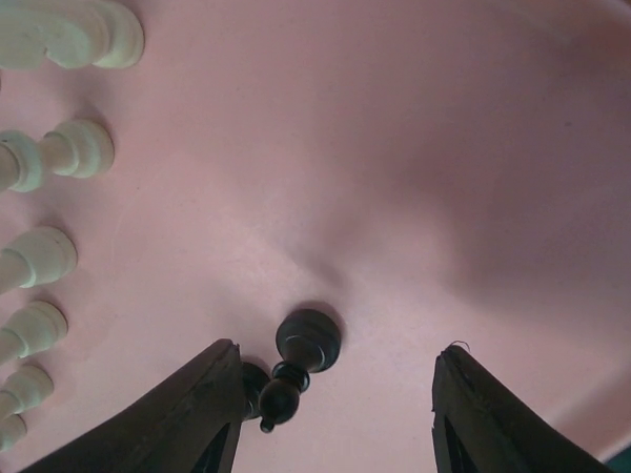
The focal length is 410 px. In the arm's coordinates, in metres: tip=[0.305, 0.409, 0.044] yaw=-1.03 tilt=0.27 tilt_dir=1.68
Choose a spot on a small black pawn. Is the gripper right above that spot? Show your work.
Small black pawn: at (307, 336)
Spot straight below the gripper: (363, 309)
Offset right in the picture: about -0.014 m
Offset up in the picture: about -0.007 m
Picture right, in the arm's axes = (cos(yaw), sin(yaw)) = (cos(-1.03), sin(-1.03)) = (0.515, -0.857)
Picture up, in the arm's axes = (-sin(yaw), cos(yaw)) = (0.857, 0.515)
Move = offset right * picture right + offset up * picture up = -0.014 * (0.515, -0.857) + (-0.007) * (0.857, 0.515) = (-0.013, 0.008) m
Goal = tip + move = (0.305, 0.409) + (-0.013, 0.008) = (0.292, 0.417) m
Length of the move = sqrt((-0.013)^2 + 0.008^2) = 0.015 m
Lined up (within 0.02 m)? 0.015 < 0.02, so yes
